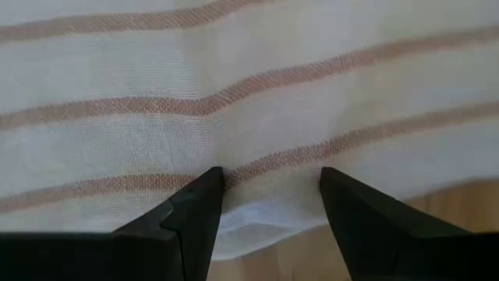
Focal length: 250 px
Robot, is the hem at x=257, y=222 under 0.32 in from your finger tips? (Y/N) N.
